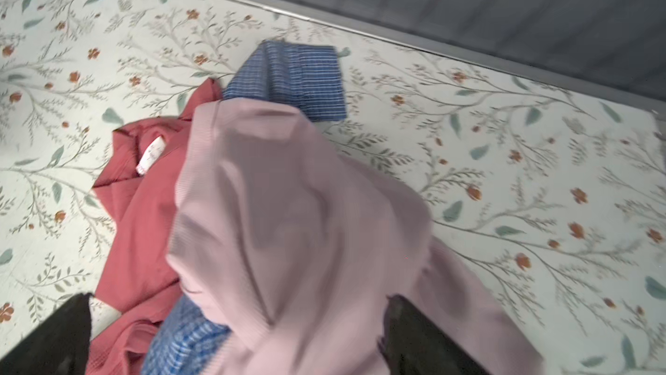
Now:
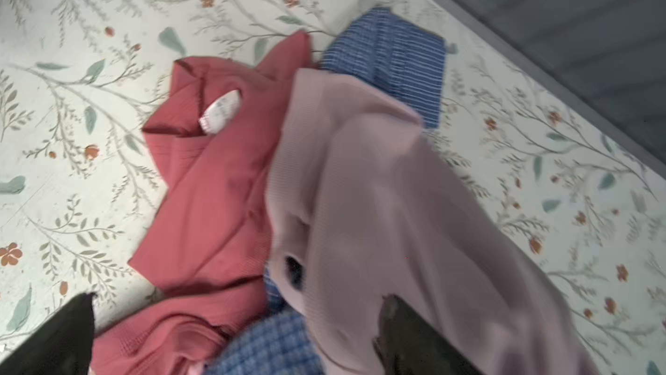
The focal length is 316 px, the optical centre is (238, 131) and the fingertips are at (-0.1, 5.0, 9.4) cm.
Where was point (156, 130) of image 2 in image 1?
[103, 184]
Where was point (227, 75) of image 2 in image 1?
[151, 127]
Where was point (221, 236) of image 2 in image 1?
[158, 250]
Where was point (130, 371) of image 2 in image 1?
out of view
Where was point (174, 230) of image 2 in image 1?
[125, 257]
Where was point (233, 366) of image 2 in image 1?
[156, 340]
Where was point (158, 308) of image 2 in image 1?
[117, 324]
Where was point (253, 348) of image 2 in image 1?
[168, 321]
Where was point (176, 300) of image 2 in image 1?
[129, 313]
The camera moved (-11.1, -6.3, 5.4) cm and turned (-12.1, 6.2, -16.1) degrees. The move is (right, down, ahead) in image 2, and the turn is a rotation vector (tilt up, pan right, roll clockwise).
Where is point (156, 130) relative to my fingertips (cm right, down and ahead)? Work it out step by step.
Match in image 1: (103, 184)
Lens distortion: small
Corrected for the turn = (103, 184) rotated by (12.1, -6.2, 16.1) degrees = (60, 72)
Disparity in x = 60 - 156 = -96 px
Pixels from centre = 60 - 238 = -178 px
Depth = (focal length × move right - pixels from centre × move ahead) / disparity = (316 × (-11.1) - (-178) × 5.4) / (-96) = (-3507.6 - (-961.2)) / (-96) = -2546.4 / (-96) = 26.5 cm
Right of the camera = (x - centre x) × depth / focal length = (156 - 238) × 26.5 / 316 = -6.9 cm
Down from the camera = (y - centre y) × depth / focal length = (130 - 131) × 26.5 / 316 = -0.1 cm
From the fingertips = (right, down, depth) - fingertips = (-6.9, -0.1, 26.5) - (-0.1, 5.0, 9.4) = (-6.8, -5.1, 17.1) cm
If I closed now, would that point be between the fingertips? no
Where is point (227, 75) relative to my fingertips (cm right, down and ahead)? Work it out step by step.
Match in image 1: (151, 127)
Lens distortion: small
Corrected for the turn = (151, 127) rotated by (12.1, -6.2, 16.1) degrees = (124, 27)
Disparity in x = 124 - 227 = -103 px
Pixels from centre = 124 - 238 = -114 px
Depth = (focal length × move right - pixels from centre × move ahead) / disparity = (316 × (-11.1) - (-114) × 5.4) / (-103) = (-3507.6 - (-615.6)) / (-103) = -2892 / (-103) = 28.1 cm
Right of the camera ≈ -0.9 cm
Down from the camera ≈ -4.7 cm
From the fingertips = (right, down, depth) - fingertips = (-0.9, -4.7, 28.1) - (-0.1, 5.0, 9.4) = (-0.8, -9.7, 18.7) cm
If I closed now, would that point be between the fingertips? no
